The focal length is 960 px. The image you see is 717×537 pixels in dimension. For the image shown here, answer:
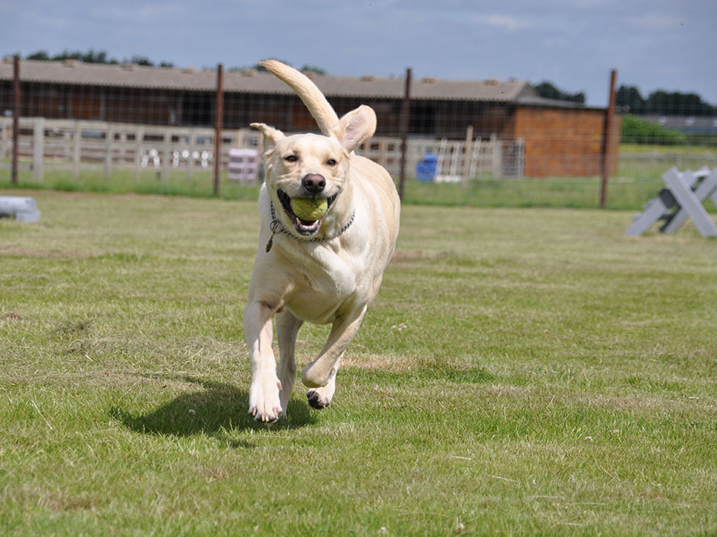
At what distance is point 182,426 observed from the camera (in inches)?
178

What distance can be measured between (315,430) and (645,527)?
170 cm

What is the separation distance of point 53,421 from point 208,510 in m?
1.28

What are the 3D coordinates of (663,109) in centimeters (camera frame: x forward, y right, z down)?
(2582, 820, -429)

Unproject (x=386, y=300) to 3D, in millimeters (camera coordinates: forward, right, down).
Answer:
(8699, 257, 294)

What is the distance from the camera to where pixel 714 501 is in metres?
3.73

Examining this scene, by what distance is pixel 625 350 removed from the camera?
697cm

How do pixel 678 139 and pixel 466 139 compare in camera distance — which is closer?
pixel 678 139

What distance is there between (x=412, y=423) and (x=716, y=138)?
37.0m

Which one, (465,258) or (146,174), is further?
(146,174)

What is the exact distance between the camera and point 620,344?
7.17 meters

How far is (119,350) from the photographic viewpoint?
5.94m

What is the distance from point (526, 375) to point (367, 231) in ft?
5.96

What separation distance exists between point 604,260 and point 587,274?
5.26ft

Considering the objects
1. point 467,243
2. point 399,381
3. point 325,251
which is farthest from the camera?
point 467,243

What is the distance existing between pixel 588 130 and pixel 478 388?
44351mm

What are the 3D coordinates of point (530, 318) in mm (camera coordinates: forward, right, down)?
(8120, 1460, 425)

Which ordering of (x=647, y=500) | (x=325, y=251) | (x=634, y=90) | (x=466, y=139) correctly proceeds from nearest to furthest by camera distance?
(x=647, y=500) → (x=325, y=251) → (x=634, y=90) → (x=466, y=139)

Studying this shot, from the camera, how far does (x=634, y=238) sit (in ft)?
52.8

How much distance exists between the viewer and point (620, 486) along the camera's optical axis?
3.88 m

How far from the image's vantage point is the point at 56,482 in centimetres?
353

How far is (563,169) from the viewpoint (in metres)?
42.2

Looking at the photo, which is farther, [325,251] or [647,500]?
[325,251]
